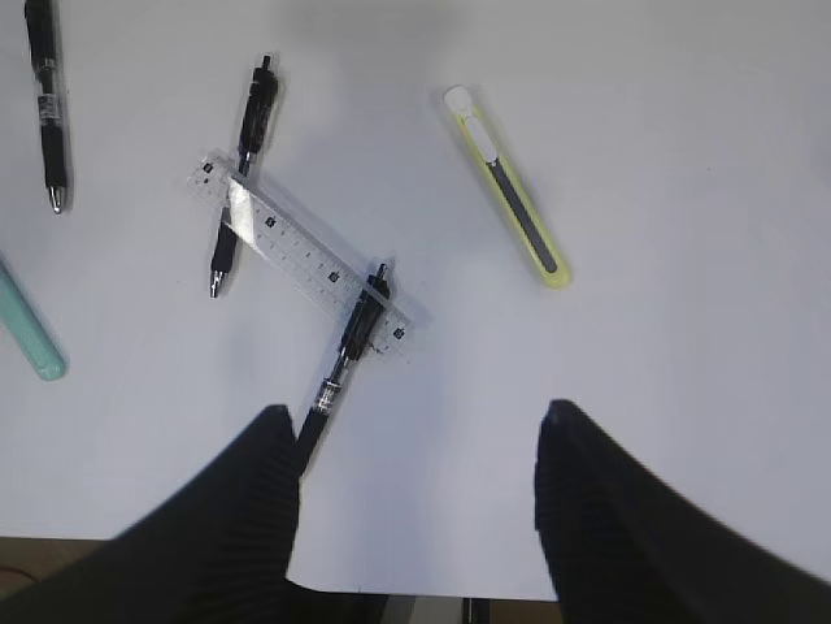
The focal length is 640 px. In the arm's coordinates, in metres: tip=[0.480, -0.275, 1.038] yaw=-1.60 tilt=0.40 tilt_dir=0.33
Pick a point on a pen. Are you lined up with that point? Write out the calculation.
Pen: pixel (47, 104)
Going straight down, the gripper lands at: (466, 310)
Error right in the picture: about -0.257 m
Error up in the picture: about 0.125 m
Picture right, in the arm's axes = (cos(yaw), sin(yaw)) = (cos(-1.60), sin(-1.60)) = (-0.029, -1.000)
Picture up, in the arm's axes = (-sin(yaw), cos(yaw)) = (1.000, -0.029)
Move = error right * picture right + error up * picture up = -0.257 * (-0.029, -1.000) + 0.125 * (1.000, -0.029) = (0.132, 0.253) m
New position = tip + move = (0.480, -0.275) + (0.132, 0.253) = (0.612, -0.022) m
Distance to move = sqrt(0.132^2 + 0.253^2) = 0.285 m
Lined up (within 0.02 m)? 0.285 >= 0.02, so no
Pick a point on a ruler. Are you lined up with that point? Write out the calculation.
Ruler: pixel (264, 221)
Going straight down, the gripper lands at: (466, 310)
Error right in the picture: about -0.118 m
Error up in the picture: about 0.052 m
Picture right, in the arm's axes = (cos(yaw), sin(yaw)) = (cos(-1.60), sin(-1.60)) = (-0.029, -1.000)
Picture up, in the arm's axes = (-sin(yaw), cos(yaw)) = (1.000, -0.029)
Move = error right * picture right + error up * picture up = -0.118 * (-0.029, -1.000) + 0.052 * (1.000, -0.029) = (0.055, 0.116) m
New position = tip + move = (0.480, -0.275) + (0.055, 0.116) = (0.535, -0.159) m
Distance to move = sqrt(0.055^2 + 0.116^2) = 0.128 m
Lined up (within 0.02 m)? 0.128 >= 0.02, so no
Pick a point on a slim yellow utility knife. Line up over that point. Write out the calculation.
Slim yellow utility knife: pixel (507, 185)
Going straight down, the gripper lands at: (466, 310)
Error right in the picture: about 0.023 m
Error up in the picture: about 0.071 m
Picture right, in the arm's axes = (cos(yaw), sin(yaw)) = (cos(-1.60), sin(-1.60)) = (-0.029, -1.000)
Picture up, in the arm's axes = (-sin(yaw), cos(yaw)) = (1.000, -0.029)
Move = error right * picture right + error up * picture up = 0.023 * (-0.029, -1.000) + 0.071 * (1.000, -0.029) = (0.070, -0.025) m
New position = tip + move = (0.480, -0.275) + (0.070, -0.025) = (0.550, -0.300) m
Distance to move = sqrt(0.070^2 + (-0.025)^2) = 0.074 m
Lined up before the move (within 0.02 m)? 0.074 >= 0.02, so no
